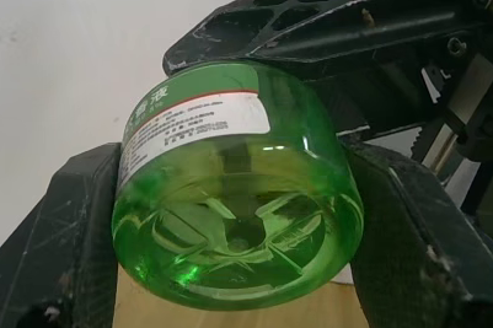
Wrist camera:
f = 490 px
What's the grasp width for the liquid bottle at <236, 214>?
The liquid bottle at <236, 214>: about 1.4 inches.
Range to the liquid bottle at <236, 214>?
Estimated at 3.0 inches.
